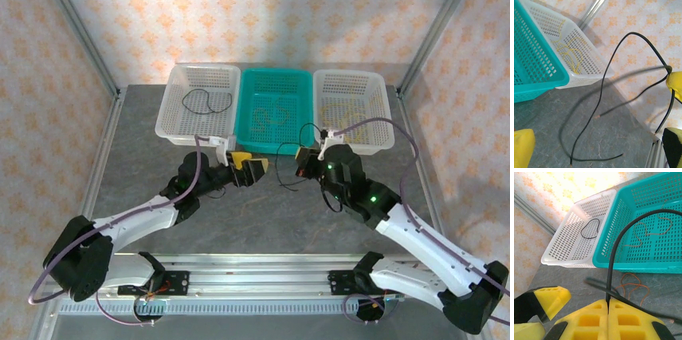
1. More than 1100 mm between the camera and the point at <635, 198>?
no
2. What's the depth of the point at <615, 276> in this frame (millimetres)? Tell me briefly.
440 mm from the camera.
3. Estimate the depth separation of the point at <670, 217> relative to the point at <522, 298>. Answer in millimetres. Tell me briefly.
Estimated 202 mm.
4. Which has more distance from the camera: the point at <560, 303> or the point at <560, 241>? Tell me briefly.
The point at <560, 241> is deeper.
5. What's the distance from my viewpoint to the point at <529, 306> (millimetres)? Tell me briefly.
It's about 242 mm away.
